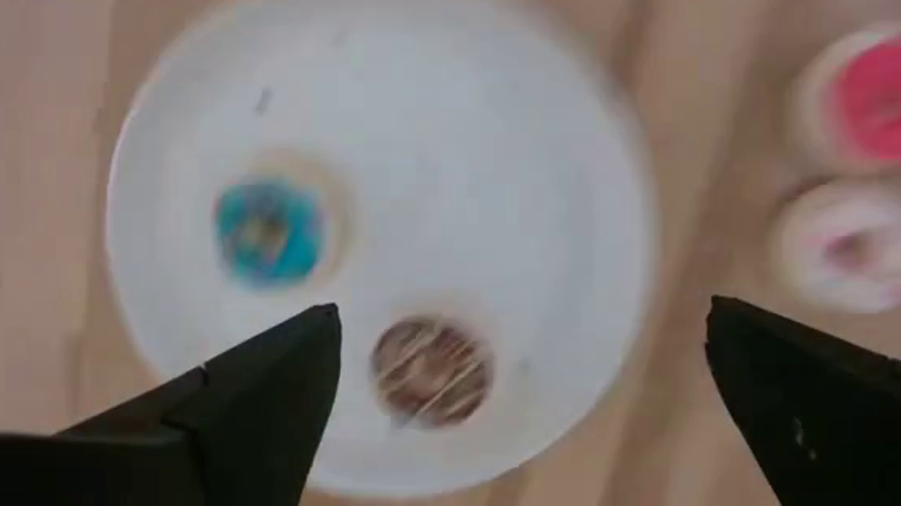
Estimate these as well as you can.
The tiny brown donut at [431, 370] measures 0.049 m across.
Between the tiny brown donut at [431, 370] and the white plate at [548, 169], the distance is 0.092 m.
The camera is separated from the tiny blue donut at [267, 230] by 0.201 m.
